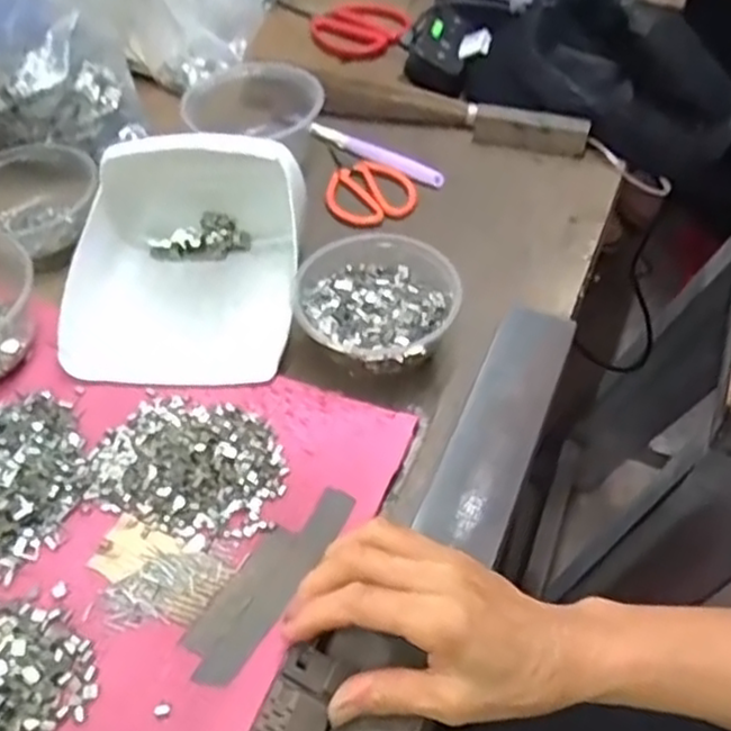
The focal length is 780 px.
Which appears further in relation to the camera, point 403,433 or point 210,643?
point 403,433

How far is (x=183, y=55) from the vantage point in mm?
756

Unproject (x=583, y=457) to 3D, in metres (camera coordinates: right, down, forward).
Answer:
(0.336, 0.142, 1.202)

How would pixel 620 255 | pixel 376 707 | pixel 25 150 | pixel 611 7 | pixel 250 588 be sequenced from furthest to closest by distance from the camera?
pixel 620 255, pixel 611 7, pixel 25 150, pixel 250 588, pixel 376 707

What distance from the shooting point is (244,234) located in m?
0.60

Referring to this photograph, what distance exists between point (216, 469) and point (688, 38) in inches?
21.67

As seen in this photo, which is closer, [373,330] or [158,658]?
[158,658]

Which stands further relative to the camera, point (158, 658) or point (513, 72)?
point (513, 72)

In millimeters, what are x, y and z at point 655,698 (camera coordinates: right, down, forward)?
(135, 155, 362)

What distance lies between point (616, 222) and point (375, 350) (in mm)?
910

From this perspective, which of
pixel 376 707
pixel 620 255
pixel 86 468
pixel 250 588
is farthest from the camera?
pixel 620 255

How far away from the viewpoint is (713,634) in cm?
36.7

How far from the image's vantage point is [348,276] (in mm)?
525

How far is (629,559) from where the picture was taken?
2.324 feet

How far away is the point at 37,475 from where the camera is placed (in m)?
0.44

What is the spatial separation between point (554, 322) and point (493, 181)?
17.8 cm

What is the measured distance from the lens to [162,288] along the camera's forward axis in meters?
0.57

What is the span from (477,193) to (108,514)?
15.13 inches

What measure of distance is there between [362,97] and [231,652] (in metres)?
0.51

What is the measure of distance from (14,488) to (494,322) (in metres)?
0.33

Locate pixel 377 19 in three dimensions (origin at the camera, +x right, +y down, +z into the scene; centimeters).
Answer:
(1.3, -36.7, 82.4)

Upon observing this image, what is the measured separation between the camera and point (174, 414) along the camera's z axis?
48.1 centimetres

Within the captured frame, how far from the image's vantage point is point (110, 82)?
656 mm
